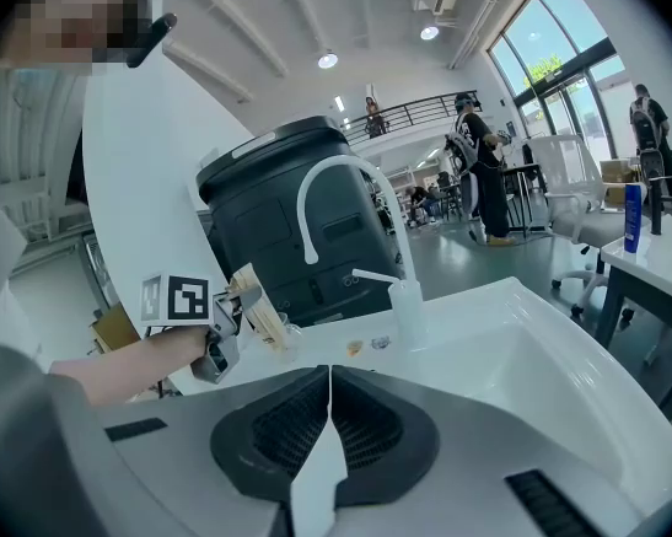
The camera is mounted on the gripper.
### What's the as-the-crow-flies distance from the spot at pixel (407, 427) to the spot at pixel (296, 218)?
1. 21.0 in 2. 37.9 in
1

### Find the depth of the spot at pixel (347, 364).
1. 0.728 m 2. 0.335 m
2

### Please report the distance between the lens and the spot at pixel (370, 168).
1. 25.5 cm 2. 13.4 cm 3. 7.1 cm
1

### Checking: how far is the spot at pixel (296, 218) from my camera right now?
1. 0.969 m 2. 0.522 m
2

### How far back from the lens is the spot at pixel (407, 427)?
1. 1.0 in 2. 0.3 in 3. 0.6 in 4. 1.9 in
4

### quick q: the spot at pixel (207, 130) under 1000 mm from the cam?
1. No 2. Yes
1

